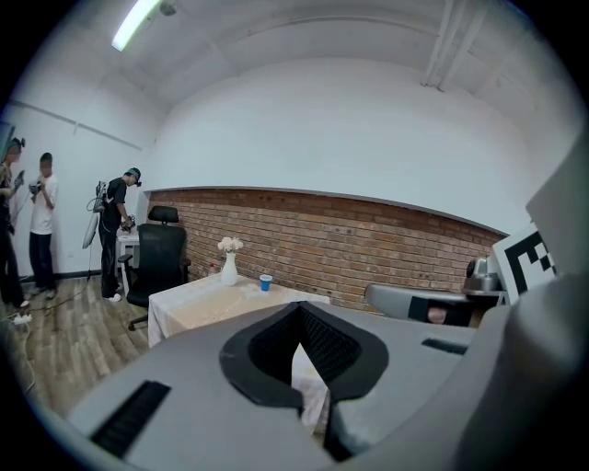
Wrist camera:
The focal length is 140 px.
[request] Pick the farther one: the spot at pixel [353, 181] or the spot at pixel [287, 196].
[reply] The spot at pixel [287, 196]
[request] Say which is nearer to the lens: the spot at pixel [242, 262] or the spot at pixel [393, 178].
[reply] The spot at pixel [393, 178]
[request] Is the distance from the camera to the spot at pixel [303, 154] smaller than the distance from the camera to the spot at pixel [248, 261]?
[reply] Yes
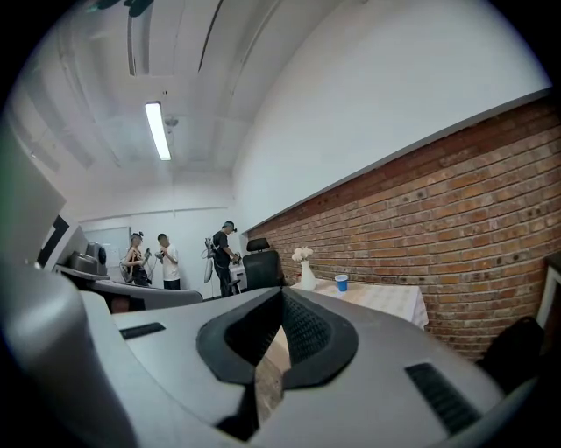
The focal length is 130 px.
[request] Pick the farther one: the spot at pixel [224, 240] or the spot at pixel [232, 218].
[reply] The spot at pixel [232, 218]
[request] Say which is nearer to the lens: the spot at pixel [275, 182] or the spot at pixel [186, 283].
[reply] The spot at pixel [275, 182]
[request] Is the distance from the camera to the spot at pixel [322, 142] smaller than the distance from the camera to the spot at pixel [331, 254]?
[reply] Yes
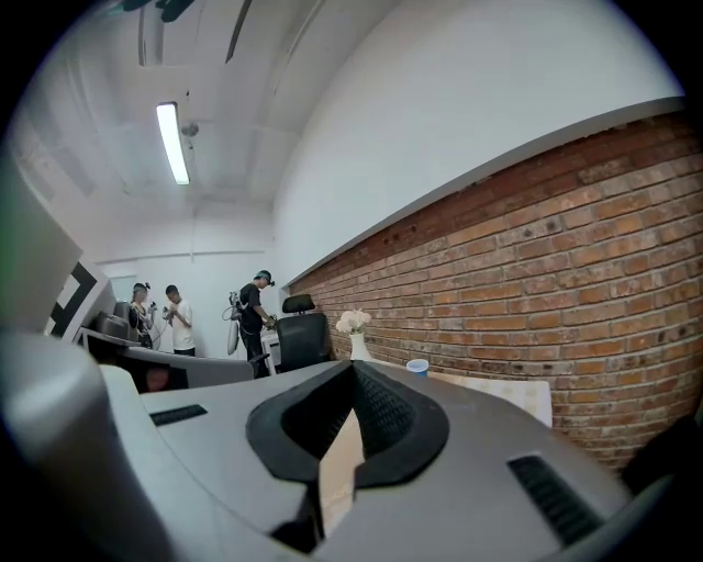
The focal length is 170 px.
[request] Pick the farther one: the spot at pixel [498, 233] or the spot at pixel [289, 271].
[reply] The spot at pixel [289, 271]
[request] Say which is nearer to the lens: the spot at pixel [335, 276] or the spot at pixel [212, 227].
[reply] The spot at pixel [335, 276]
[request] Is the distance from the camera to the spot at pixel [299, 322] smaller than the distance from the camera to the spot at pixel [479, 266]?
[reply] No
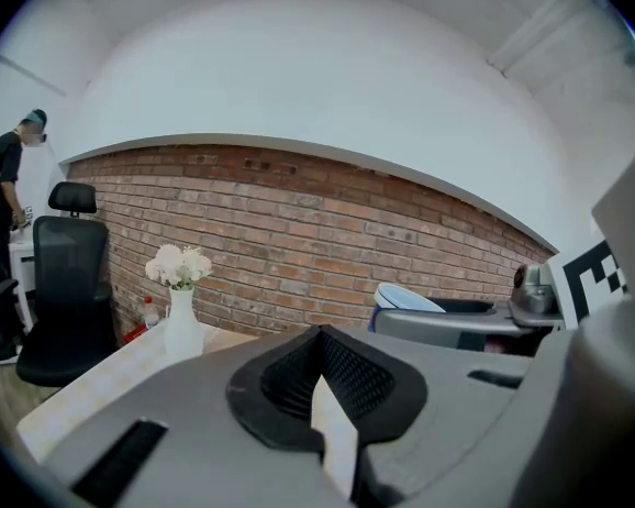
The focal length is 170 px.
[request] Is the distance from the camera to the spot at pixel [201, 211] smaller than the distance from the camera to the spot at pixel [283, 344]?
[reply] No
